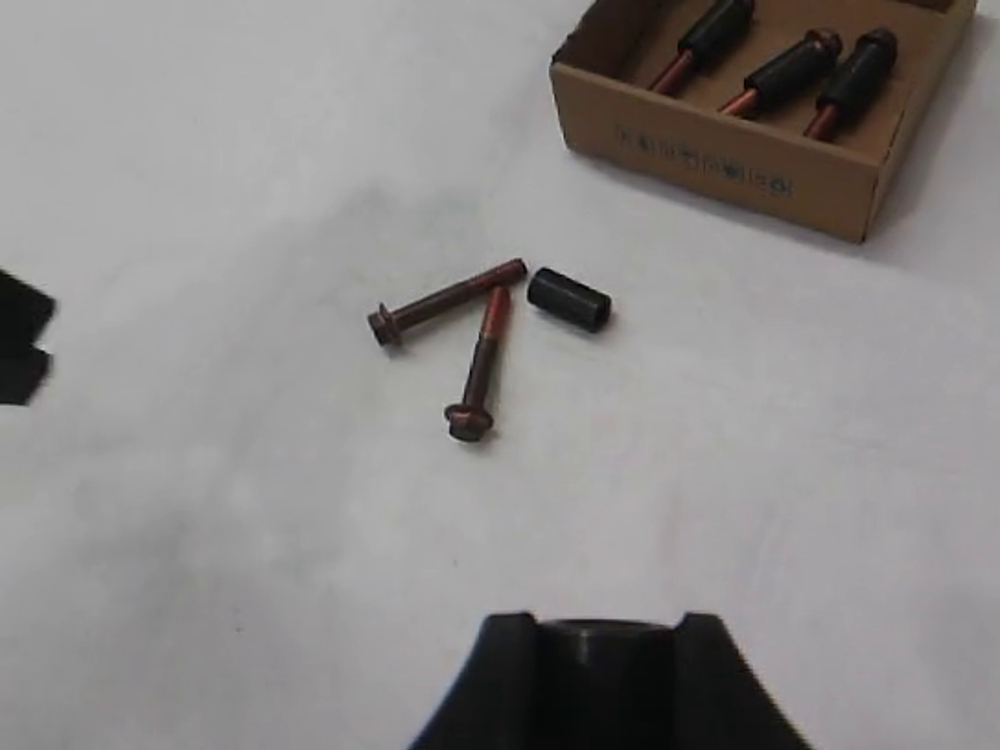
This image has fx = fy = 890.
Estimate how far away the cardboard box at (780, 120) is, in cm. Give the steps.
Physical size ≈ 15.1 cm
Edge pixels: (560, 120), (919, 120)
Size in the image = 919 − 560 = 359 px
Depth = focal length × physical size ÷ size in the image = 890 × 15.1 ÷ 359 = 37.4 cm
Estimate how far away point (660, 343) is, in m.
0.363
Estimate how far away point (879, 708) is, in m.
0.300
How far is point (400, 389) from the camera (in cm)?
37.1
